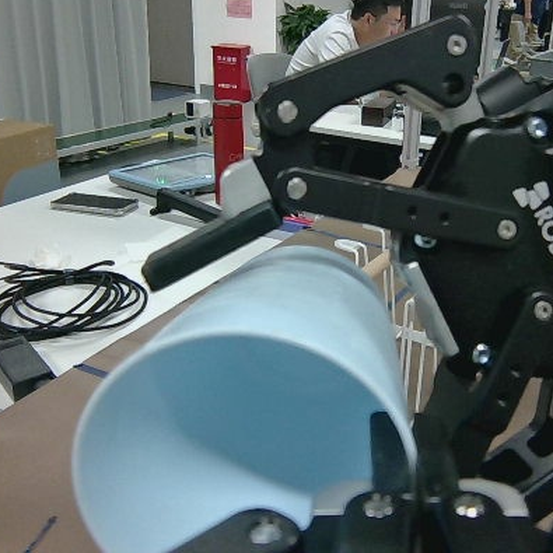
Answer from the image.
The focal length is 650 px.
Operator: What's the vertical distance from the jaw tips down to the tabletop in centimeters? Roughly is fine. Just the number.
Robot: 30
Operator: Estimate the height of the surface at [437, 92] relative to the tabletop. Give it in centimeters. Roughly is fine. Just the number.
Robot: 38
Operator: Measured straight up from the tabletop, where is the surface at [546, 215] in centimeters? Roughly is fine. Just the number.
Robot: 34
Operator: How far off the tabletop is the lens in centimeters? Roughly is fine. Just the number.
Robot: 40
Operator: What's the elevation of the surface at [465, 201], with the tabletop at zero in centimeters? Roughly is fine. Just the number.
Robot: 35
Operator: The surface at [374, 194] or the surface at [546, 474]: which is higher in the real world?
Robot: surface at [374, 194]
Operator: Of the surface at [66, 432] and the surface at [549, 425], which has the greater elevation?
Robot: surface at [549, 425]
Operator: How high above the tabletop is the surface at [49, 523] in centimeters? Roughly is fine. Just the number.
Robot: 0
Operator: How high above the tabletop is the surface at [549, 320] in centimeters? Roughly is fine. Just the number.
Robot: 32
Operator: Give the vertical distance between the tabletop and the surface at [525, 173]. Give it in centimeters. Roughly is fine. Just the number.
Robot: 36
